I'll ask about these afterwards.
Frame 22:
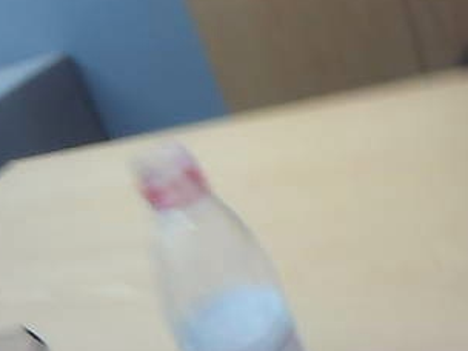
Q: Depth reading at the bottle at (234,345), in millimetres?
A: The camera depth at the bottle at (234,345) is 354 millimeters.
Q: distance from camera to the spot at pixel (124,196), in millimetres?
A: In this image, the depth of the spot at pixel (124,196) is roughly 963 millimeters.
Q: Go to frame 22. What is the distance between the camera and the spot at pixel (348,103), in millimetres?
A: Along the camera's viewing axis, the spot at pixel (348,103) is 980 millimeters out.
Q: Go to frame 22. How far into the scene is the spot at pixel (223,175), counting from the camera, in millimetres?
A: Along the camera's viewing axis, the spot at pixel (223,175) is 907 millimeters out.
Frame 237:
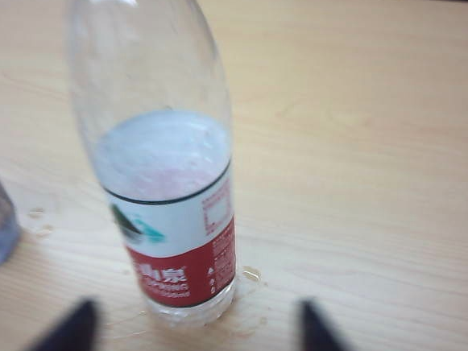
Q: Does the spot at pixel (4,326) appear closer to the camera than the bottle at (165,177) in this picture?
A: No.
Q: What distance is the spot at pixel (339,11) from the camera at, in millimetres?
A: Relative to the camera, the spot at pixel (339,11) sits at a depth of 615 millimeters.
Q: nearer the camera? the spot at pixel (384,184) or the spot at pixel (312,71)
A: The nearer to the camera, of the spot at pixel (384,184) and the spot at pixel (312,71), is the spot at pixel (384,184).
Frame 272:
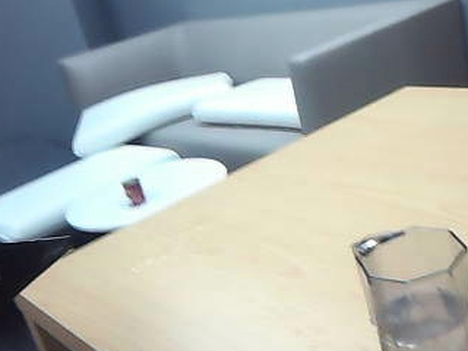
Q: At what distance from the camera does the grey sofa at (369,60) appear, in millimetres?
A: The camera is separated from the grey sofa at (369,60) by 2152 millimeters.
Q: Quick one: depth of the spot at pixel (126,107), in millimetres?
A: By my estimate, the spot at pixel (126,107) is 3120 millimeters from the camera.
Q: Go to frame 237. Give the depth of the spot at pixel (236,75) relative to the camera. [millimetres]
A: The camera is separated from the spot at pixel (236,75) by 472 millimeters.
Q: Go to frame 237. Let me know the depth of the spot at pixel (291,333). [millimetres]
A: The spot at pixel (291,333) lies at roughly 240 millimeters from the camera.
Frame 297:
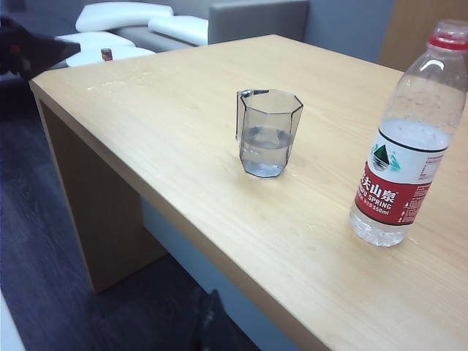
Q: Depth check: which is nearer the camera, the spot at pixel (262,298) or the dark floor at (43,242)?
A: Between the spot at pixel (262,298) and the dark floor at (43,242), the one more in the foreground is the spot at pixel (262,298).
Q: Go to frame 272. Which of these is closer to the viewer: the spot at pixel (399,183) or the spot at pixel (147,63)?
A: Looking at the spot at pixel (399,183) and the spot at pixel (147,63), what sits nearer the lens is the spot at pixel (399,183).
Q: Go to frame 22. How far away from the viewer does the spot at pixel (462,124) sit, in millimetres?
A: The photo places the spot at pixel (462,124) at a depth of 797 millimeters.
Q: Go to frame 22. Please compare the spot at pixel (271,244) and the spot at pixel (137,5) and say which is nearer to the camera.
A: The spot at pixel (271,244) and the spot at pixel (137,5) differ in depth, and the closer of them is the spot at pixel (271,244).
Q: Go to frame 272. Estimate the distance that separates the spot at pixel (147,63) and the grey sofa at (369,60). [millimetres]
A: Going straight from the spot at pixel (147,63) to the grey sofa at (369,60) covers 1738 millimeters.
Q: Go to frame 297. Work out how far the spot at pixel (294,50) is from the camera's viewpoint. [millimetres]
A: From where the picture was taken, the spot at pixel (294,50) is about 1034 millimeters away.
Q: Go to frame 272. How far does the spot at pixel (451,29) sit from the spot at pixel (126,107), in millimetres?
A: The actual distance between the spot at pixel (126,107) and the spot at pixel (451,29) is close to 1495 millimeters.
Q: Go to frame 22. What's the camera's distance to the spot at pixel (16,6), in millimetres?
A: Relative to the camera, the spot at pixel (16,6) sits at a depth of 2486 millimeters.
